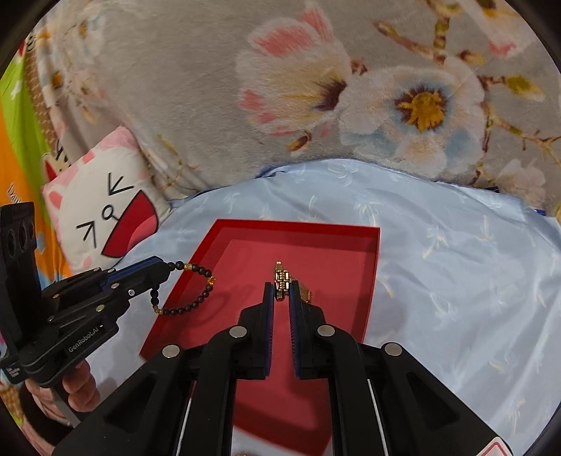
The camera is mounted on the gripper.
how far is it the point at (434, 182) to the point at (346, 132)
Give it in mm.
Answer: 154mm
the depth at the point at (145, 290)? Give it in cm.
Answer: 13.6cm
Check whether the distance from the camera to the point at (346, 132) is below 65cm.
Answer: yes
